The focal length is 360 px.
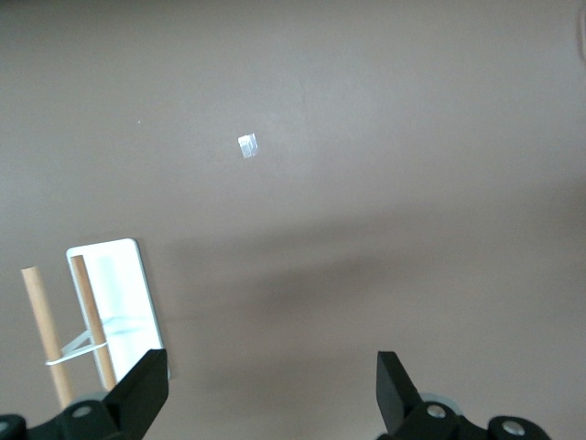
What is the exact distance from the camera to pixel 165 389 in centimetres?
14.7

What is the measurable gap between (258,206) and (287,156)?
85 mm

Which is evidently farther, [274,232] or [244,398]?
[244,398]

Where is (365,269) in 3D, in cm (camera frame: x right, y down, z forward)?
(10.6, 6.8, 54.0)

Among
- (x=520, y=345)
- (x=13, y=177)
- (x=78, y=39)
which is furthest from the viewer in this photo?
(x=520, y=345)

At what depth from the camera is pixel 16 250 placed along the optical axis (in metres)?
0.541

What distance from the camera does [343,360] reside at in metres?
0.565

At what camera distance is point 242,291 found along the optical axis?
54.8cm

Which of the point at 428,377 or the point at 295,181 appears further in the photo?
the point at 428,377

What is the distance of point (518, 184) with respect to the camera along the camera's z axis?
0.517 m

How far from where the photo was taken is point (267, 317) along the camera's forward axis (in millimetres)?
554

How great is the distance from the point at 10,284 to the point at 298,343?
18.14 inches

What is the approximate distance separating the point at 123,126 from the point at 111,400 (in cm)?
48.1

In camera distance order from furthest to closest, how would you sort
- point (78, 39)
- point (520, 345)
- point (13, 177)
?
point (520, 345) > point (13, 177) > point (78, 39)

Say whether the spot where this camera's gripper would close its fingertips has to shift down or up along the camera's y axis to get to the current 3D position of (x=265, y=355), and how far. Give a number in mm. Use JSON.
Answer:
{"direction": "down", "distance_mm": 147}

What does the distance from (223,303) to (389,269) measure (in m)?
0.261

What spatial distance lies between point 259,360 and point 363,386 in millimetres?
174

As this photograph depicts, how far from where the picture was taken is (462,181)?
1.697 feet

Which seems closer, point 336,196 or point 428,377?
point 336,196

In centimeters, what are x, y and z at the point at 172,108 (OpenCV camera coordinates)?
(-17.6, -16.5, 50.5)

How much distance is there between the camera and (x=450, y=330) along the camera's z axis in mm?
555

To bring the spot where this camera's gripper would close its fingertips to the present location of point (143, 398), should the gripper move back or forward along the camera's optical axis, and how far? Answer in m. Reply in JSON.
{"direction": "back", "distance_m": 0.038}

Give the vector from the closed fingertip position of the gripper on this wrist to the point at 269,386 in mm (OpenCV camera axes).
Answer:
(-32, 201, 409)

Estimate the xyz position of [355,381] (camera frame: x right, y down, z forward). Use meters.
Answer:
(0.097, 0.254, 0.570)

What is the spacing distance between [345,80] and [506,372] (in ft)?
1.708

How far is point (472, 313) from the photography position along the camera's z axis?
550 mm

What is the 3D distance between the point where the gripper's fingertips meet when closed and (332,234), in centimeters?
37.7
